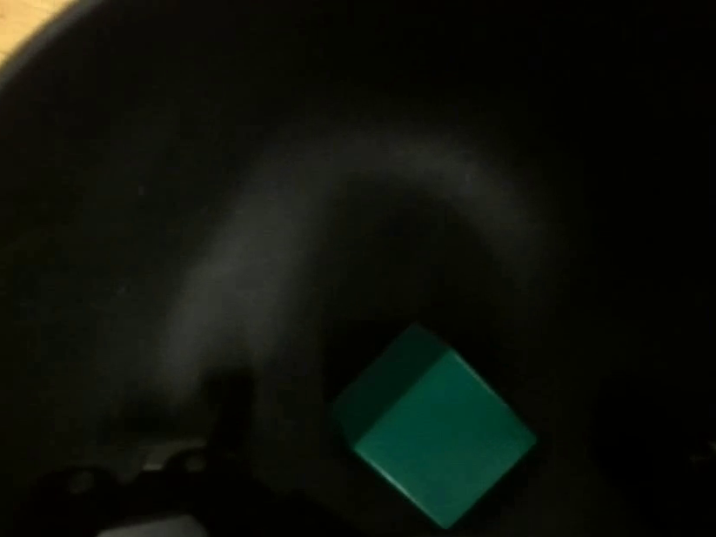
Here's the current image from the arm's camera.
the blue block width (real) = 0.04 metres
